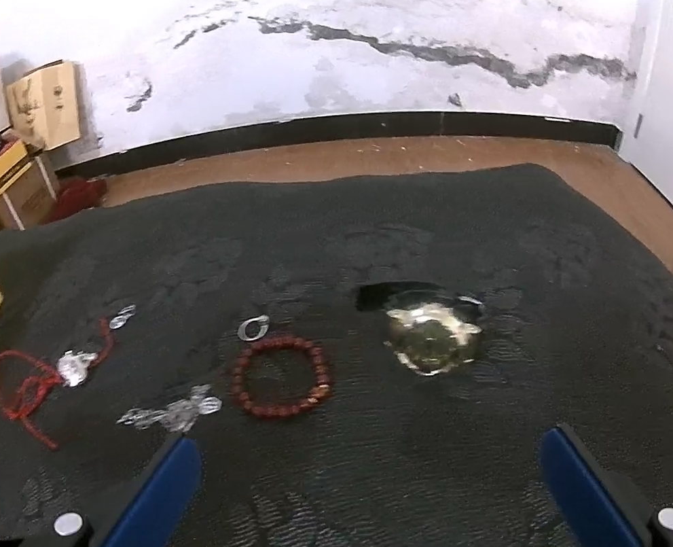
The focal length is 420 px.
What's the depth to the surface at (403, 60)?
138 centimetres
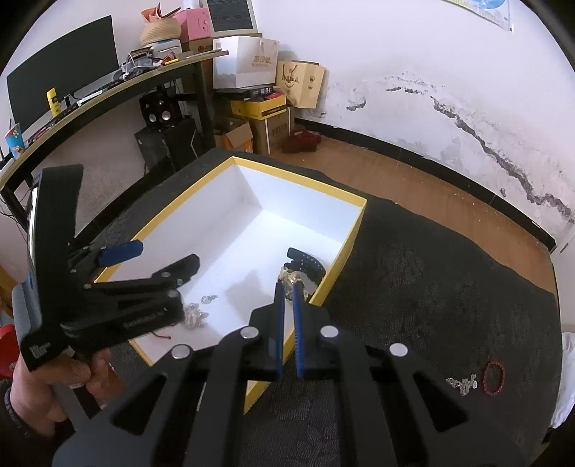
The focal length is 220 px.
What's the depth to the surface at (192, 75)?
67 centimetres
